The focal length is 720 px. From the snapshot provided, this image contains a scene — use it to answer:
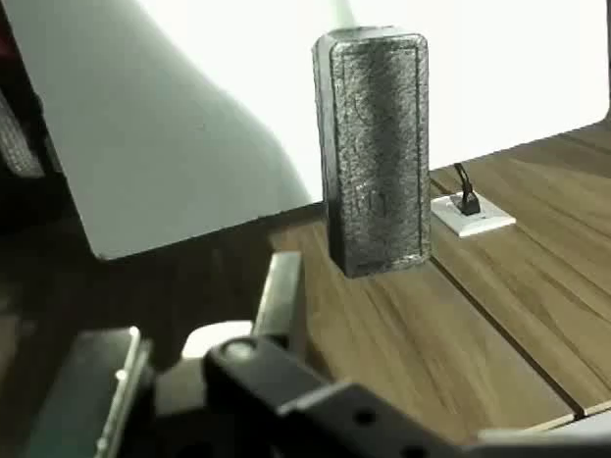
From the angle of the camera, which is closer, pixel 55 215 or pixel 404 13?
pixel 404 13

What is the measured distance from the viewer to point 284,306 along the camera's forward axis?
0.424 feet

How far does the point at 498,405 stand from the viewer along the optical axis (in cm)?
65.3

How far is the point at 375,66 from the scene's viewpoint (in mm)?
344

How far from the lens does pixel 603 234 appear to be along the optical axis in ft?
2.99

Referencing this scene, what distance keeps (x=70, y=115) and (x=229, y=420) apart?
26.7 centimetres

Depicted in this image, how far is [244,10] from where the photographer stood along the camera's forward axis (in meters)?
0.34

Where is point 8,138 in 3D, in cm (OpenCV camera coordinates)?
(-14.5, -4.5, 36.8)

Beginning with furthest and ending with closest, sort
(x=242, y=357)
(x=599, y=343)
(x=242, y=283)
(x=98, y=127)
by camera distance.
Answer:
(x=242, y=283) > (x=599, y=343) > (x=98, y=127) > (x=242, y=357)

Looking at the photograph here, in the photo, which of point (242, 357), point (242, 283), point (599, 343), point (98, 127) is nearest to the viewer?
point (242, 357)

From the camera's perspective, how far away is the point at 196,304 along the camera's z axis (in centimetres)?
95.6

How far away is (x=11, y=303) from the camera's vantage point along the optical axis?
1065mm

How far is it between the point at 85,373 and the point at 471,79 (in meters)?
0.31

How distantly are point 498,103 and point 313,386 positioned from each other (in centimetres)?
32.1

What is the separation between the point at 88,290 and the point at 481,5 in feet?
2.71

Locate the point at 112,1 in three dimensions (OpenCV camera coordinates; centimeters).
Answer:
(-8.7, -10.3, 33.3)

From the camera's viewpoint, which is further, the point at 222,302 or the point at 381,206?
the point at 222,302

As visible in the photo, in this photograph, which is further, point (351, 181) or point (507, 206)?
point (507, 206)

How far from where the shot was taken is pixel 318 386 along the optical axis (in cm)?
9.9

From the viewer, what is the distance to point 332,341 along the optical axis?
810 mm

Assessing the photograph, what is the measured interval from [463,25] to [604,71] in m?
0.09

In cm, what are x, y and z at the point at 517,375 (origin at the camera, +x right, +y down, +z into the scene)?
(20.5, 14.2, 68.6)

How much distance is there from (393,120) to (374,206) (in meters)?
0.05
